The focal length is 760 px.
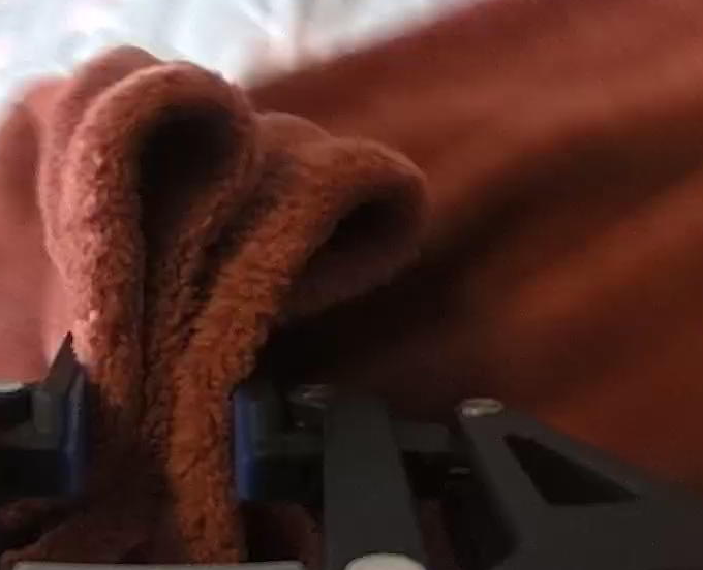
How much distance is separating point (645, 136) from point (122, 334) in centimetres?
15.0

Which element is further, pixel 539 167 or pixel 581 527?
pixel 539 167

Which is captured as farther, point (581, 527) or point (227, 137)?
point (227, 137)

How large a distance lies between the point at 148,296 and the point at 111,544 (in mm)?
37

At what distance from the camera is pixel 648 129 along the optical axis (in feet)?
0.646

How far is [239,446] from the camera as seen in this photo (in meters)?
0.098

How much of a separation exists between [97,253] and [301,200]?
32 mm

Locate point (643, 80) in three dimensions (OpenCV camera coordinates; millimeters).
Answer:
(91, -57, 219)

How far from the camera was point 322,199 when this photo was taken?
0.119m

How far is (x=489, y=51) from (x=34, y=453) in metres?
0.218

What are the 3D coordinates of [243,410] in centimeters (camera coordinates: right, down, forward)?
(-1.4, 1.7, 10.2)

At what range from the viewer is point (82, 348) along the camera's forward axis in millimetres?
106

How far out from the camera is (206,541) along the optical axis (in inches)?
4.02

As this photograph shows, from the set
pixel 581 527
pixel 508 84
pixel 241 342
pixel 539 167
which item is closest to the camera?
pixel 581 527

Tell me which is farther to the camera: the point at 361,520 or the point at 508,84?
the point at 508,84

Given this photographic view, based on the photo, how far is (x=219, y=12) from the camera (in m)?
0.446

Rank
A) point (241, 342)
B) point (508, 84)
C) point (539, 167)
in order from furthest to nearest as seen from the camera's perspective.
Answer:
point (508, 84) → point (539, 167) → point (241, 342)

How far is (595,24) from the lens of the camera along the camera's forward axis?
242mm

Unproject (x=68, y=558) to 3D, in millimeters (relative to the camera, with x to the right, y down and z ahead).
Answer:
(-38, 40, 102)

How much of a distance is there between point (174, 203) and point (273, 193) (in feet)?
0.050

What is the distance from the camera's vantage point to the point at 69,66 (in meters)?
0.533

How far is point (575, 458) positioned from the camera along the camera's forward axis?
0.284 ft

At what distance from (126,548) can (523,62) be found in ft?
0.671
